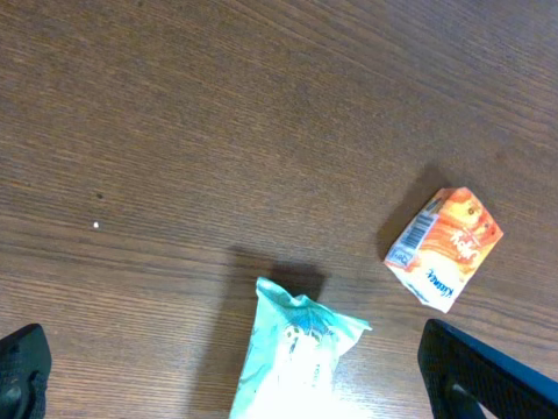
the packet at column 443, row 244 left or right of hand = right
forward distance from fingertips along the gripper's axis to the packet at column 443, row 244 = 15.0 centimetres
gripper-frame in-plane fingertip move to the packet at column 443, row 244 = 14.2 centimetres right; 6.2 centimetres down
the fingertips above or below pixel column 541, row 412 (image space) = above
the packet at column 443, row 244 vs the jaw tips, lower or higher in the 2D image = higher
